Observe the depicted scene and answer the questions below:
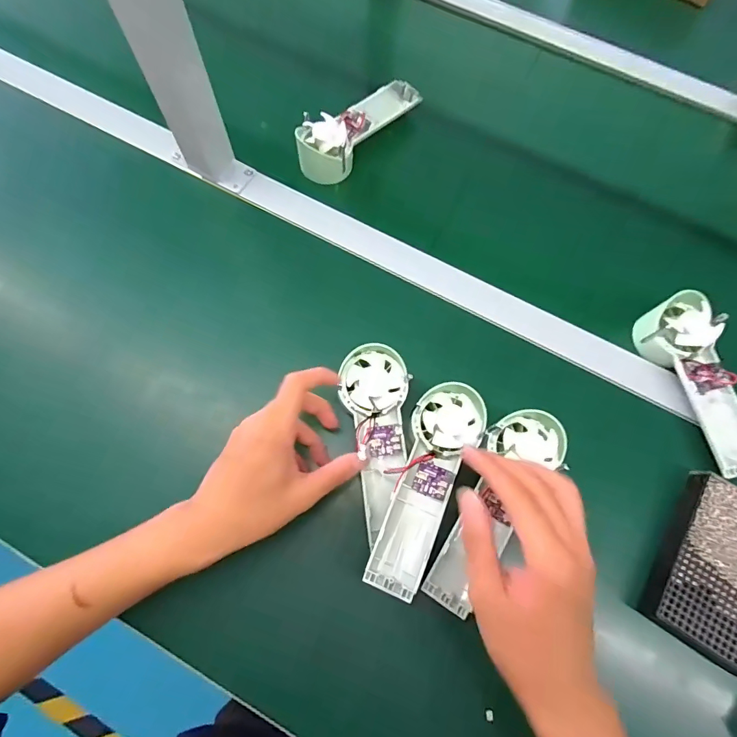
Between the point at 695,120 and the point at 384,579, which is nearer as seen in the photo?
the point at 384,579

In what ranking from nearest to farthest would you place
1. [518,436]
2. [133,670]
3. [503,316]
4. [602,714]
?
[602,714] → [518,436] → [503,316] → [133,670]

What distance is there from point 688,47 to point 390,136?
69.3cm

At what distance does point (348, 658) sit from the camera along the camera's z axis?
368 millimetres

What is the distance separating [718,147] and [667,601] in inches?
23.74

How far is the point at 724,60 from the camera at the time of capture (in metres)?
0.755

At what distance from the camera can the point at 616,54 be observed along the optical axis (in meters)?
0.653

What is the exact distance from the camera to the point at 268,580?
376 millimetres

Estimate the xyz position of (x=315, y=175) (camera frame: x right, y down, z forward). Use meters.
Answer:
(-0.062, -0.227, 0.483)

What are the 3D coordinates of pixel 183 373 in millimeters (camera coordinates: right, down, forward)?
(-381, 10, 845)

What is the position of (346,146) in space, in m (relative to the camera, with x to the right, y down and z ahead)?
(-0.024, -0.249, 0.462)

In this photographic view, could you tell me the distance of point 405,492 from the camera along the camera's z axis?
34.8cm

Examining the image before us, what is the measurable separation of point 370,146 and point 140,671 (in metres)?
1.254

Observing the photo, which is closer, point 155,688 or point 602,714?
point 602,714

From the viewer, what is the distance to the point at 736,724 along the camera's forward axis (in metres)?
0.335

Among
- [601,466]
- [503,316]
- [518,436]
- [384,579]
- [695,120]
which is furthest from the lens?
[695,120]

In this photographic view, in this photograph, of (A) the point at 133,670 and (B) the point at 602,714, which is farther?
(A) the point at 133,670

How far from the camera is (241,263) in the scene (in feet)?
2.730

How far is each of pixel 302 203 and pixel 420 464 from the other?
1.093ft

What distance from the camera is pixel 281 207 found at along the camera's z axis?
1.587 ft

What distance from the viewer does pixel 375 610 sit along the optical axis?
385 millimetres

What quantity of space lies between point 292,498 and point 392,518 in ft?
0.296

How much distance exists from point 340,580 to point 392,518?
104 millimetres
